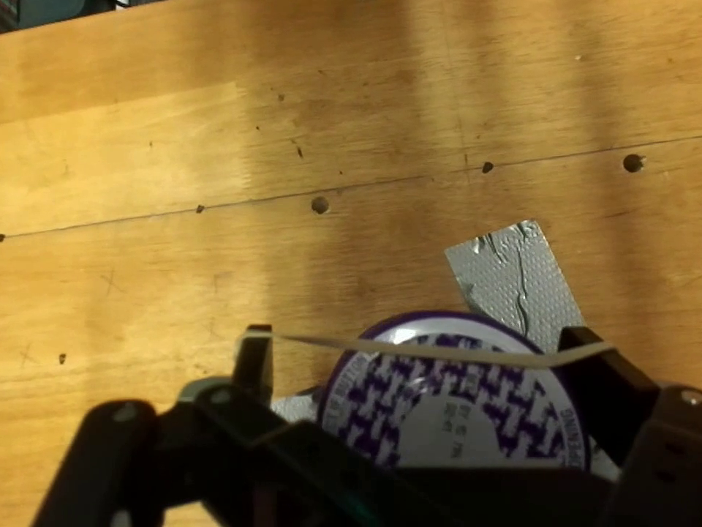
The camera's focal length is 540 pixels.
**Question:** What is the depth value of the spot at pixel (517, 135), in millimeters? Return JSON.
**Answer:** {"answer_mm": 293}

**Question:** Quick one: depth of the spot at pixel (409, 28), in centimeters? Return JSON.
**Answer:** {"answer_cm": 31.3}

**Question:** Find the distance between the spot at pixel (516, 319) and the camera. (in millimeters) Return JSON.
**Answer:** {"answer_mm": 272}

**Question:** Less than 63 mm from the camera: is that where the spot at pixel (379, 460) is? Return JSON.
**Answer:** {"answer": false}

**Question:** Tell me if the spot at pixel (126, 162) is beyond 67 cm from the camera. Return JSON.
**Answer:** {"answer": false}

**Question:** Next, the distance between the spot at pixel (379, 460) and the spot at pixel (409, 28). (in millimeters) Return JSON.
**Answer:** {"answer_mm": 257}

